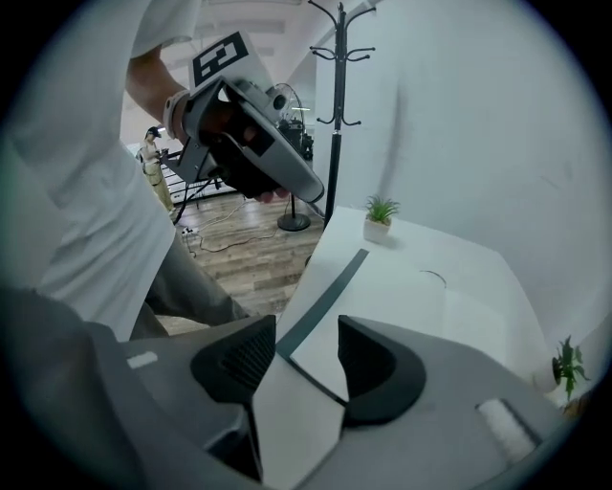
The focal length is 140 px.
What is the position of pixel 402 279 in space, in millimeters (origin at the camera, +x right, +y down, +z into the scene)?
(152, 56, 201)

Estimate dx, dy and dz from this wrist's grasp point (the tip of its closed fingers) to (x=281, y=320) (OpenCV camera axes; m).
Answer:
(-0.022, 0.036, 0.053)

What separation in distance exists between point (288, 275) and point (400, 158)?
112.4 cm

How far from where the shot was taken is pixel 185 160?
0.117 meters

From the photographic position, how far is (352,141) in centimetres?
100.4

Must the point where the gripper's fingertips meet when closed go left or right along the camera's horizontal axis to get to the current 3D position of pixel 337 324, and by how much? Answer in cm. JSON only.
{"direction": "right", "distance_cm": 4.3}

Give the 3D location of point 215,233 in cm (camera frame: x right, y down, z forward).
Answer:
(-109.2, -12.9, 158.5)

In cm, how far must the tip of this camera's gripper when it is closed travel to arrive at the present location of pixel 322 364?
7.2

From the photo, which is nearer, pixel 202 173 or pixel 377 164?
pixel 202 173

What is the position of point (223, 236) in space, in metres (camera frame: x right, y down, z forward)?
(-0.954, -0.090, 1.538)

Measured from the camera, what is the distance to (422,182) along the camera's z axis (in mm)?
592

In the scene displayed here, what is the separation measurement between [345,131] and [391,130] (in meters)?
0.510

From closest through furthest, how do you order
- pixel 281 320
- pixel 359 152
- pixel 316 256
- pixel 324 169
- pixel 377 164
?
pixel 281 320 < pixel 316 256 < pixel 377 164 < pixel 359 152 < pixel 324 169

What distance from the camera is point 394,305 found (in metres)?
0.167

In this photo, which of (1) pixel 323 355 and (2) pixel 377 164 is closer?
(1) pixel 323 355

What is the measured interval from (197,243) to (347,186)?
1720 mm

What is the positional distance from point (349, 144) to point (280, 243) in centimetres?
111.8

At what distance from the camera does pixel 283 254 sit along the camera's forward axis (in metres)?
1.354

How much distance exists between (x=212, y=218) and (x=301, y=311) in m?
2.210

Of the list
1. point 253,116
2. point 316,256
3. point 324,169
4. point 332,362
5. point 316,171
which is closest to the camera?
point 253,116

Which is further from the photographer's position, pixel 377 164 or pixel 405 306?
pixel 377 164

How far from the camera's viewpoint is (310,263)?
0.233 m

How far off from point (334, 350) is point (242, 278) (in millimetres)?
1146

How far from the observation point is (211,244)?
1436mm

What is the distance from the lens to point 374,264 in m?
0.230

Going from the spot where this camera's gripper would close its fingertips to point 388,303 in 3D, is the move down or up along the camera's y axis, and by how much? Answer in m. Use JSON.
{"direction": "down", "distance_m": 0.026}

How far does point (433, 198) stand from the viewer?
55.5 centimetres
